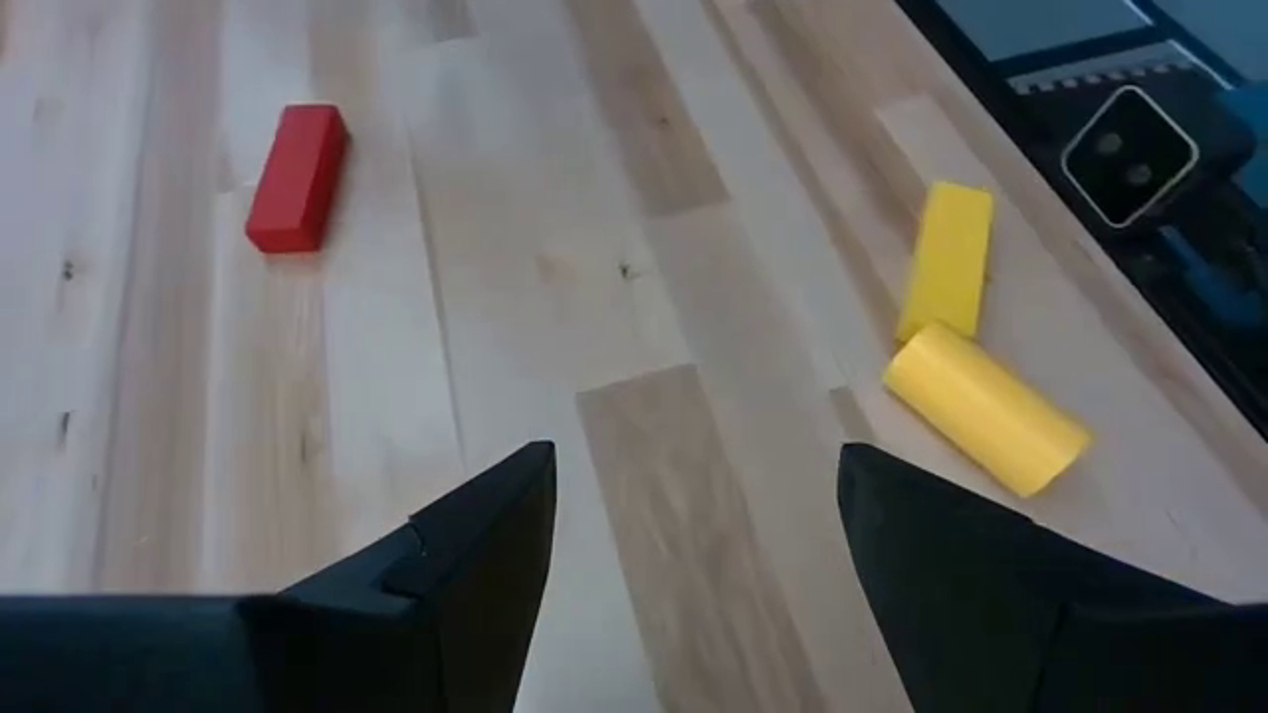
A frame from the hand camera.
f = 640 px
Moving the red block at 310,141 over to the yellow block at 987,412 requires a horizontal shift in the frame to the right.
For the yellow block at 987,412 versus the red block at 310,141 in the camera frame, the vertical direction is down.
